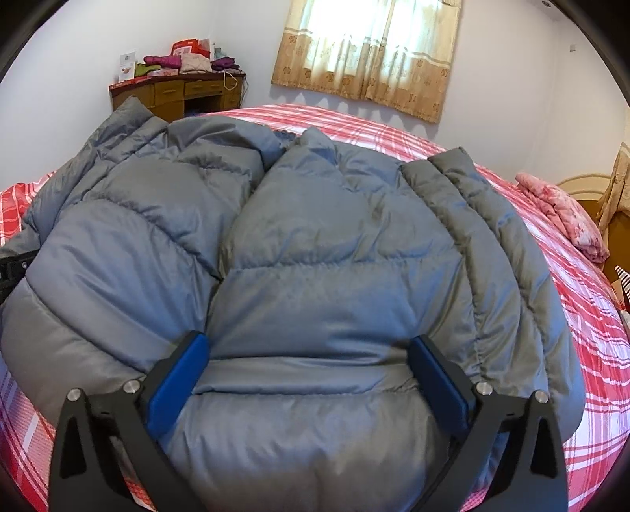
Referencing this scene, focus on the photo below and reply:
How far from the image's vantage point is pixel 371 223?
5.40 inches

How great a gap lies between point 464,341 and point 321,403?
0.076 meters

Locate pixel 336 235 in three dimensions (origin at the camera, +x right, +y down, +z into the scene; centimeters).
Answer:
(1.5, -1.8, 12.3)

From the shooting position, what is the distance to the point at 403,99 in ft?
4.821

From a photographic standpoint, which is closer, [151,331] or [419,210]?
[151,331]

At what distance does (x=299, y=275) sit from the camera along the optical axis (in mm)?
111

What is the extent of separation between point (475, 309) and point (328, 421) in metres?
0.093

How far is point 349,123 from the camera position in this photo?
783 mm

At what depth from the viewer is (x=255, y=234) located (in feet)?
0.382

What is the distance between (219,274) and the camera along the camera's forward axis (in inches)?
4.65

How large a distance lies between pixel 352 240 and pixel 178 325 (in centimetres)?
9.6

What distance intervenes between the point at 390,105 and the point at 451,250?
2.014 metres

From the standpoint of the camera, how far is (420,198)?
17.7 cm

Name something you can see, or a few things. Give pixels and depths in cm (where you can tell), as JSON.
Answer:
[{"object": "large grey puffer jacket", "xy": [315, 256], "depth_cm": 11.6}, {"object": "wooden headboard", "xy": [583, 189]}, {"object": "wooden desk", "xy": [177, 95], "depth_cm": 118.3}, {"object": "pink floral pillow", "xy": [563, 213]}, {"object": "curtained window", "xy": [370, 51]}]

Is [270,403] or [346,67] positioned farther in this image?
[346,67]

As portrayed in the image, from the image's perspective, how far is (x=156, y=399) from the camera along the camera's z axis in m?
0.058

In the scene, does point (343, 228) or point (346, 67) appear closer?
point (343, 228)

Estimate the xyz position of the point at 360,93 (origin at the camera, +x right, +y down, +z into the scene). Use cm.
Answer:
(43.2, -142.9, 154.6)
